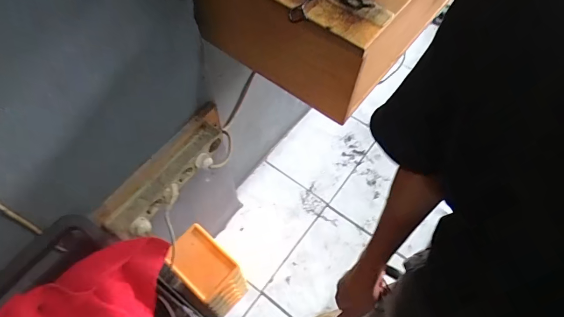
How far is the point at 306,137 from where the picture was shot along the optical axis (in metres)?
1.469

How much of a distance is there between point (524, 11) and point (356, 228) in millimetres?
1018

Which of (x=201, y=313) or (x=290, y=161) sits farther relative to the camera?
(x=290, y=161)

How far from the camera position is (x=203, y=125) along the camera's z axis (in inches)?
30.68

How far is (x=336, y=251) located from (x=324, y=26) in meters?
0.900

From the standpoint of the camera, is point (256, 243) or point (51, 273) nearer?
point (51, 273)

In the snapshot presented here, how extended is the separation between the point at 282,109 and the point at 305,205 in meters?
0.356

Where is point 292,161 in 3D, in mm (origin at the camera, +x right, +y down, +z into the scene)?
(39, 13, 1422)

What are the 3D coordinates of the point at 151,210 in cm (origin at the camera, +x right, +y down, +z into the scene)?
(-25.3, 10.0, 71.4)

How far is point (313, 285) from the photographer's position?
1.207 m

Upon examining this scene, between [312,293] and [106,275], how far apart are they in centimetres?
78.9

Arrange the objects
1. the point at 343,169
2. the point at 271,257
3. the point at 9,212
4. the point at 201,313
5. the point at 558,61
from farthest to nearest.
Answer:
the point at 343,169 → the point at 271,257 → the point at 201,313 → the point at 9,212 → the point at 558,61

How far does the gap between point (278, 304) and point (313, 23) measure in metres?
0.926

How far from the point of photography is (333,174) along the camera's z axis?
140.1 centimetres

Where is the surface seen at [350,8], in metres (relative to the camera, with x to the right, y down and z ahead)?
(0.099, -0.217, 0.538)

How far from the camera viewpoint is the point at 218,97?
0.940 meters

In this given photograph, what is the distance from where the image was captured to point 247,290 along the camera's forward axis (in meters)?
1.194

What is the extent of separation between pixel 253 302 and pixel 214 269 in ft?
0.990

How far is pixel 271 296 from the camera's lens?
118.8 cm

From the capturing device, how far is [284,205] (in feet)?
4.412

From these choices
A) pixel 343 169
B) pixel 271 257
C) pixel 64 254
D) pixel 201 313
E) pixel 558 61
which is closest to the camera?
pixel 558 61

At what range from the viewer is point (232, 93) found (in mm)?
972

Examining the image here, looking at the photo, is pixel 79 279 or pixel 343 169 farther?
pixel 343 169
